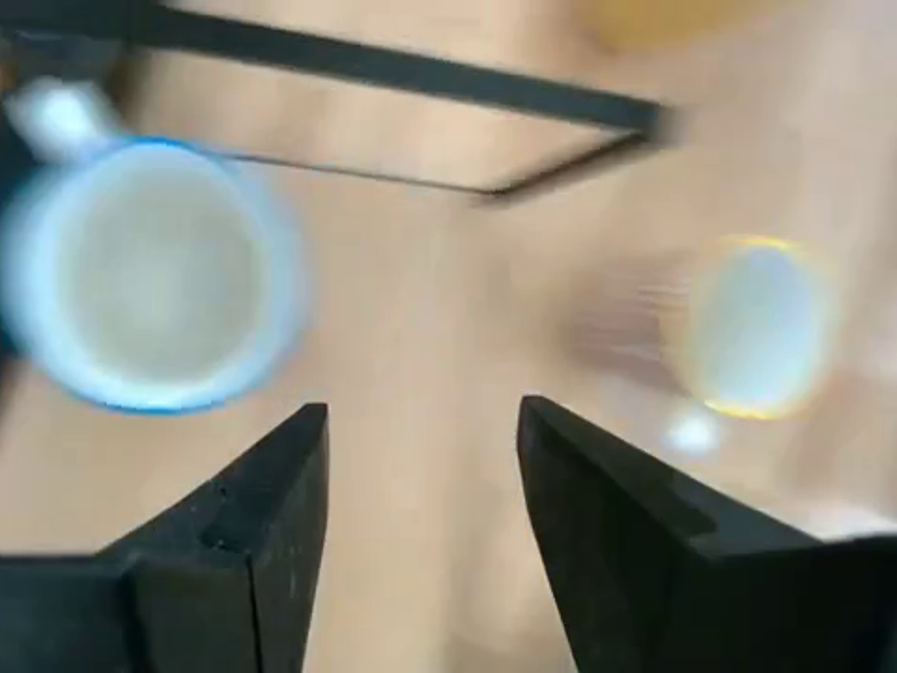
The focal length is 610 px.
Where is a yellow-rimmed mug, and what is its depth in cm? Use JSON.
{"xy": [755, 328], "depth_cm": 30.5}
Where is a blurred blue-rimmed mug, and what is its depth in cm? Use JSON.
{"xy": [152, 272], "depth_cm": 18.4}
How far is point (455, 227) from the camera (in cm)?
35.8
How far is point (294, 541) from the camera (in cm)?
7.7
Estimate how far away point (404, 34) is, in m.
0.346
